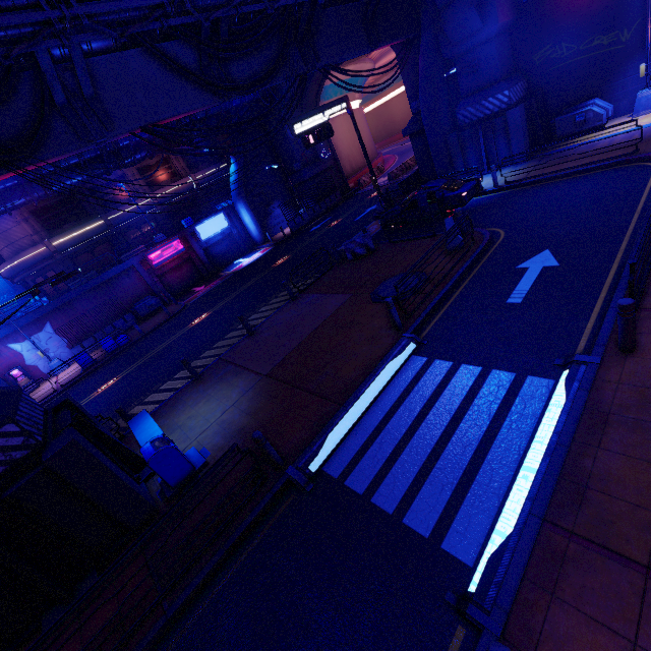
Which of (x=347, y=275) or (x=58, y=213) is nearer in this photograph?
(x=347, y=275)

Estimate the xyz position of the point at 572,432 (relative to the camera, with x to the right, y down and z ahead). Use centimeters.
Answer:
(392, 171, 517)

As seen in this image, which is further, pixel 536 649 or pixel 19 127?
pixel 19 127

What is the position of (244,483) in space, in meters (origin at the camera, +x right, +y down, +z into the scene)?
(-1.82, 3.56, 7.32)

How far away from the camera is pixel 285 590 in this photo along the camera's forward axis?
5281 mm

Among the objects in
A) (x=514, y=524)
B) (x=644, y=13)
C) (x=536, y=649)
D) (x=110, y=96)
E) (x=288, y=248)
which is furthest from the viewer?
(x=288, y=248)

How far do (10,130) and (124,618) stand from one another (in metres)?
11.9

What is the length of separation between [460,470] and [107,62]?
1461 cm

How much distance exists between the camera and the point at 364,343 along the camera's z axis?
32.6ft

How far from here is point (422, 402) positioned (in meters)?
7.28

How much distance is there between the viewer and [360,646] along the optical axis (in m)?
4.30

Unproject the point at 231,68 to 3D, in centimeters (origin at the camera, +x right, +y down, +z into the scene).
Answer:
(-360, -983, 1246)

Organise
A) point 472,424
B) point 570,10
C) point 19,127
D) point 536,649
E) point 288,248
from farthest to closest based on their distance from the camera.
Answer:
point 288,248 > point 570,10 > point 19,127 > point 472,424 > point 536,649

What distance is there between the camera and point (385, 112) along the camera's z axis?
67.3 meters

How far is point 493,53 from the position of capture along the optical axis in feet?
54.6

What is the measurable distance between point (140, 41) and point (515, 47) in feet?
63.9

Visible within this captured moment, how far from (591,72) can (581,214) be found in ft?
40.0

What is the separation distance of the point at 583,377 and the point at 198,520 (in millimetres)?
8145

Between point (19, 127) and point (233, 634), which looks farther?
point (19, 127)

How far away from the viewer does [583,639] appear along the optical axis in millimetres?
3424

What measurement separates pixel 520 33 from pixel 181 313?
2710 cm

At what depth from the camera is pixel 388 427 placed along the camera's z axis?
711 cm

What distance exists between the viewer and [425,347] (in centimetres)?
881
